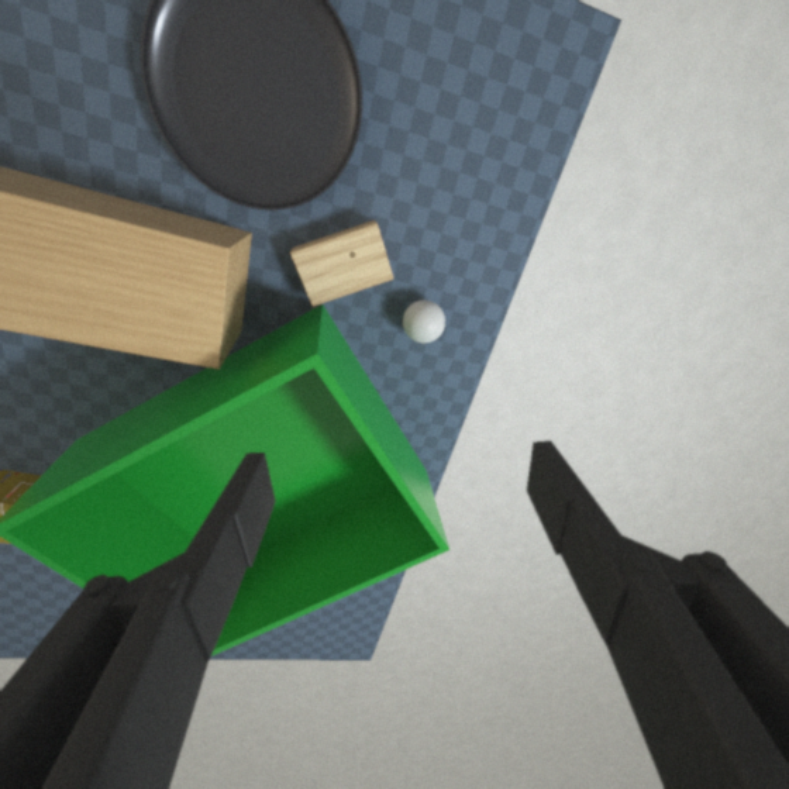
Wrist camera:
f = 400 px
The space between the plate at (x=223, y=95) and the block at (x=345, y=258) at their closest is 3 cm.
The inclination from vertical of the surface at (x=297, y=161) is 90 deg.
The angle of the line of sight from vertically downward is 30 deg.
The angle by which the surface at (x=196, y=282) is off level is 0 deg.
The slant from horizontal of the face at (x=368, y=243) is 0 deg.
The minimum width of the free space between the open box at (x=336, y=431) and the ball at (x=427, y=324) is 6 cm.
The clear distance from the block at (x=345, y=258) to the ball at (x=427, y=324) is 3 cm.
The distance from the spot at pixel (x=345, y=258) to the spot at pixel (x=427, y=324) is 9 cm.
